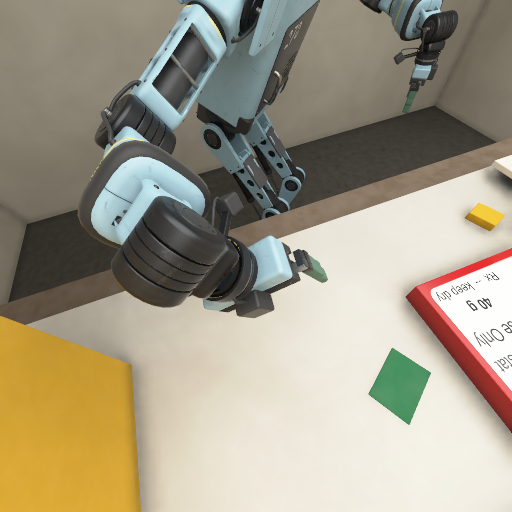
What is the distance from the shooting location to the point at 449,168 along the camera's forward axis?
31.29 inches

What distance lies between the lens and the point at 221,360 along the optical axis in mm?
476

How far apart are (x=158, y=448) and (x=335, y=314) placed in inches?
15.57

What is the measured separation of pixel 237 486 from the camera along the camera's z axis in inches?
14.70

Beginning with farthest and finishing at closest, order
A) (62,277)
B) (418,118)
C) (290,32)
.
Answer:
(418,118)
(62,277)
(290,32)

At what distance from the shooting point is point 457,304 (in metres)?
0.45

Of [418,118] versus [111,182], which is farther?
[418,118]

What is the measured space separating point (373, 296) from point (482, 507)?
0.33 m

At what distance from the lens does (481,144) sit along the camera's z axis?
1929mm

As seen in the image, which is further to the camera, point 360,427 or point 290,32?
point 290,32

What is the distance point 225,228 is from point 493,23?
2.75 m

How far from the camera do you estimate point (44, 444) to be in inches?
10.04

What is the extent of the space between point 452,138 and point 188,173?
256.9 cm

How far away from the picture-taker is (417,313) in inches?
19.55

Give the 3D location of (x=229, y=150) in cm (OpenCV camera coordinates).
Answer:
(-9.6, -38.4, 89.1)

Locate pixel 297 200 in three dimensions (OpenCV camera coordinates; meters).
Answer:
(0.296, -0.395, 1.746)

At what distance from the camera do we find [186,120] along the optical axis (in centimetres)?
165.2

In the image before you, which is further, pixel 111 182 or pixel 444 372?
pixel 444 372

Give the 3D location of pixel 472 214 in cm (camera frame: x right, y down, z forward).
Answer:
(52.9, -10.1, 59.8)

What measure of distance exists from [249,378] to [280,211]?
0.74 metres

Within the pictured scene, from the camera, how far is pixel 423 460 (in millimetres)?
373

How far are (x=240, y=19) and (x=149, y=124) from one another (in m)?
0.27

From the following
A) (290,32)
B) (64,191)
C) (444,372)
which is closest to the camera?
(444,372)
